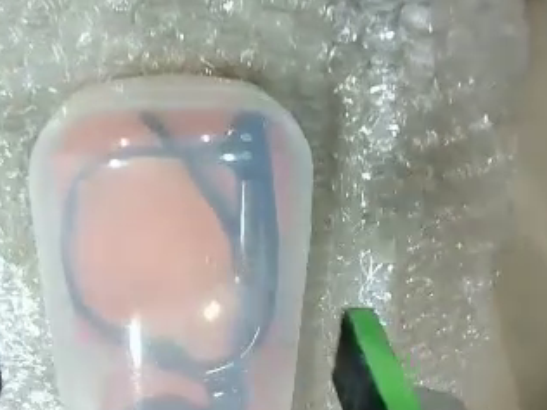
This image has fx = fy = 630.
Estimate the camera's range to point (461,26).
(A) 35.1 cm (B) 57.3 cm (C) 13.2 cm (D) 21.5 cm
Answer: (C)
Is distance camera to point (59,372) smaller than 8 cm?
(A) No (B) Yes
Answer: (A)
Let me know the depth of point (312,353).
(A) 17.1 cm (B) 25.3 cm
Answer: (A)
